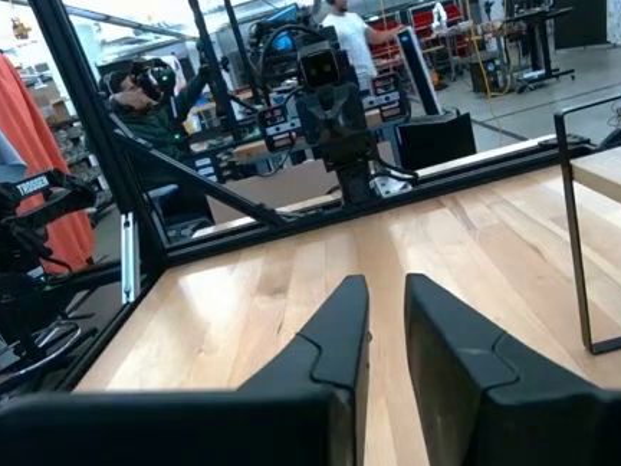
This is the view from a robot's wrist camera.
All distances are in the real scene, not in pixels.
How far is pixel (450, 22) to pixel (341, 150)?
The actual distance between pixel (450, 22) and pixel (341, 150) is close to 4329 millimeters.
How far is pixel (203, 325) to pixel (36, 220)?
The actual distance between pixel (203, 325) and pixel (36, 220) is close to 440 millimeters.
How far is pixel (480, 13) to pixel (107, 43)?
The actual distance between pixel (480, 13) and pixel (107, 43) is close to 3397 millimeters.
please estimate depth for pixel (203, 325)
Measured from the camera, pixel (203, 325) is 565 millimeters away.
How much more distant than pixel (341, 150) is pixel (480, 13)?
Subtracting the depth of pixel (341, 150) from that of pixel (480, 13) gives 3630 millimeters.
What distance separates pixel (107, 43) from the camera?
From where the picture was taken, pixel (107, 43) is about 3960 millimeters away.
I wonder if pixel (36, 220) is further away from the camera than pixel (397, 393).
Yes
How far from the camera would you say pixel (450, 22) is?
Pixel (450, 22) sits 4388 millimeters from the camera.
